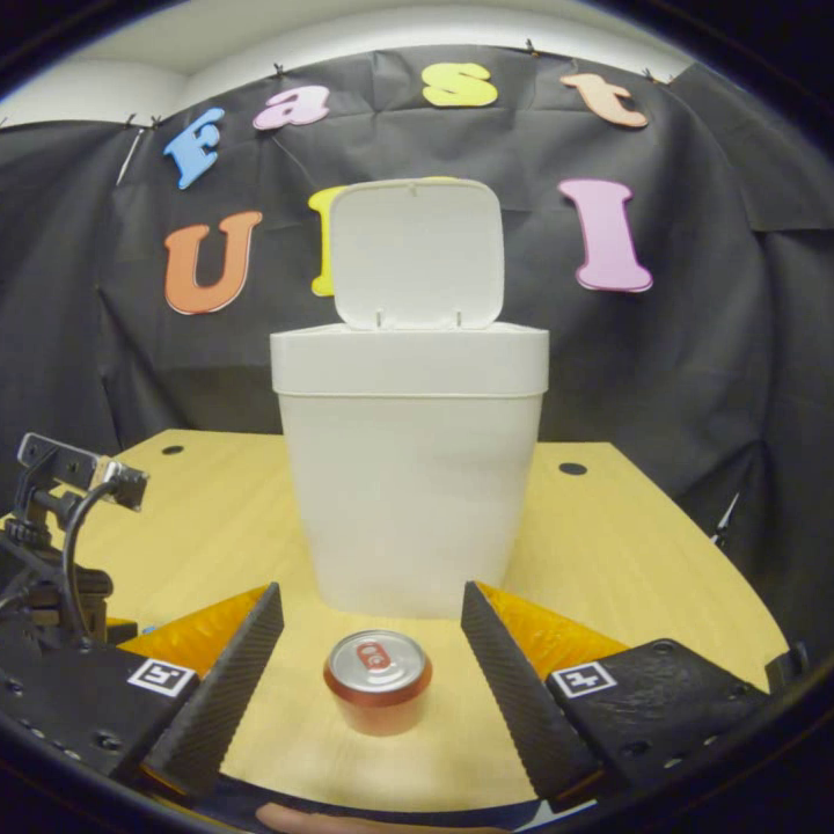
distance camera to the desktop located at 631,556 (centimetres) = 36
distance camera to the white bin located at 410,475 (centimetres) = 26
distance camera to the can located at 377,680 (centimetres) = 16
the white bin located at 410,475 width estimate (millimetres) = 180
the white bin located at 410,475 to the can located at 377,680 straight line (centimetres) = 16
